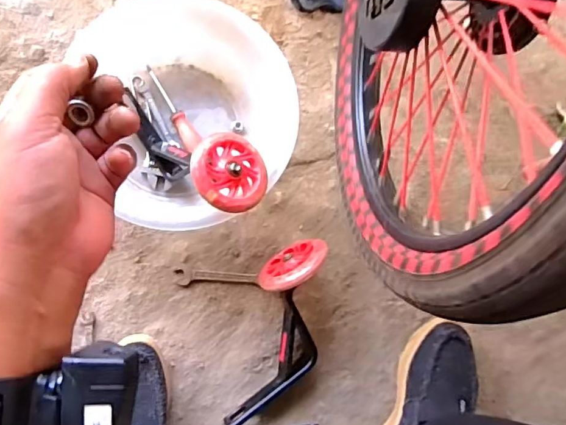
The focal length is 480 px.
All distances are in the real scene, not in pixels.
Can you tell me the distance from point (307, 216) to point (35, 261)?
605 mm

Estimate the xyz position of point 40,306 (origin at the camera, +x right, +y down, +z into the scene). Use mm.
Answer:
(-118, 46, 214)

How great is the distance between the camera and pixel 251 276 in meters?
0.746

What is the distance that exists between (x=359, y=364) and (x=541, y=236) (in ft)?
1.835

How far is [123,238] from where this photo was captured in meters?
0.718

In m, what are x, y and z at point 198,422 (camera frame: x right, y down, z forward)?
(-0.130, 0.313, 0.707)

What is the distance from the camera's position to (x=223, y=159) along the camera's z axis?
0.632 metres

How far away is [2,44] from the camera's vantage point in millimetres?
713

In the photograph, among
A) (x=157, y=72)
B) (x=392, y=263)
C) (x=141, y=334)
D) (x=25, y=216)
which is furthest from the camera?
(x=157, y=72)

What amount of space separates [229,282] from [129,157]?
0.509 m

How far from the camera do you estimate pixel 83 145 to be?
276 millimetres

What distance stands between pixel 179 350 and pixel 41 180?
0.560 metres

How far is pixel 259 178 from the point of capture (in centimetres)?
65.2

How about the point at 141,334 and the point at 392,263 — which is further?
the point at 141,334

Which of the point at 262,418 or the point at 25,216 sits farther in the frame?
the point at 262,418

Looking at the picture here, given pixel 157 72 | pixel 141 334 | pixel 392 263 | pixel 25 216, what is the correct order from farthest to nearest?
pixel 157 72 > pixel 141 334 > pixel 392 263 > pixel 25 216

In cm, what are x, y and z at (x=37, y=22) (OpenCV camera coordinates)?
(-41.3, -32.1, 73.0)

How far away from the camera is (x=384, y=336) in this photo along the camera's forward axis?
779 millimetres

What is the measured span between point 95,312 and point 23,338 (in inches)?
20.34

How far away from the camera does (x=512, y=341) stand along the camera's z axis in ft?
2.691

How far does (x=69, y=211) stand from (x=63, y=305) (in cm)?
4.8

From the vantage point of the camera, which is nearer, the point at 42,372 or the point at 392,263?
the point at 42,372

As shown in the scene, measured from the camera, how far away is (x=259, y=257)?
765 millimetres
